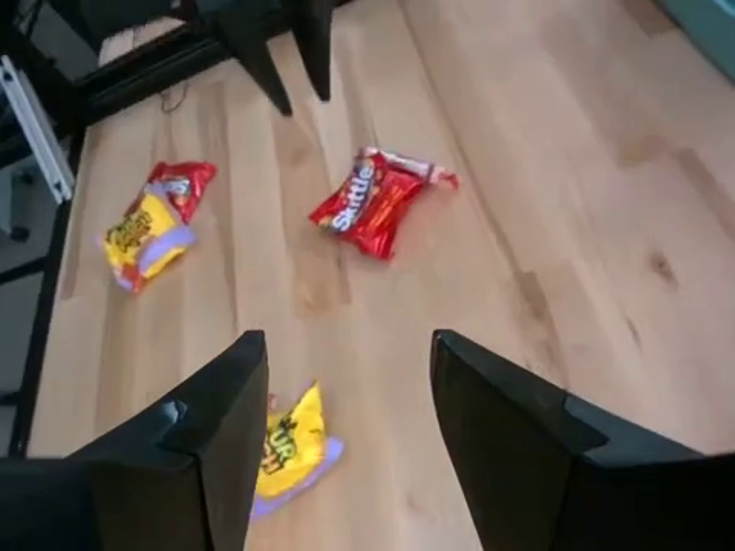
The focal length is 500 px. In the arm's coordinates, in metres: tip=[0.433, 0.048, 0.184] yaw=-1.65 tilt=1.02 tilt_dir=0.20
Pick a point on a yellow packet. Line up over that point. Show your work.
Yellow packet: pixel (285, 441)
Going straight down, the gripper lands at: (486, 501)
Offset right in the image ≈ -0.097 m
Offset up in the image ≈ 0.032 m
Image right, in the arm's axes = (cos(yaw), sin(yaw)) = (cos(-1.65), sin(-1.65)) = (-0.079, -0.997)
Image up, in the arm's axes = (-sin(yaw), cos(yaw)) = (0.997, -0.079)
Move = offset right · image right + offset up · image up = -0.097 · (-0.079, -0.997) + 0.032 · (0.997, -0.079) = (0.040, 0.094) m
Target = tip + move = (0.433, 0.048) + (0.040, 0.094) = (0.473, 0.142) m
Length of the move = √(0.040² + 0.094²) = 0.102 m
Lined up before moving (within 0.02 m)? 0.102 ≥ 0.02, so no
